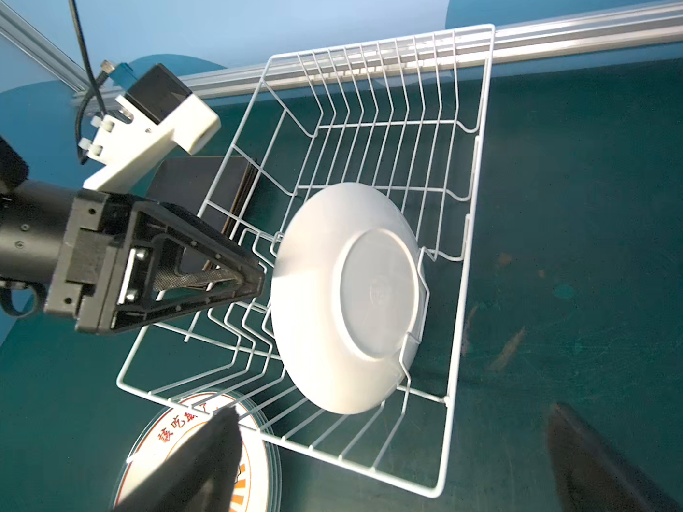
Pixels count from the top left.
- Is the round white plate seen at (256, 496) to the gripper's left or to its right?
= left
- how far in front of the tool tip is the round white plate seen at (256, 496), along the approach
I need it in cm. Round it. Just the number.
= 13
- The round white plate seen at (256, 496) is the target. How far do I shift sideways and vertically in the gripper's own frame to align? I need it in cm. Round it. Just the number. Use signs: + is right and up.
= (-14, -30)
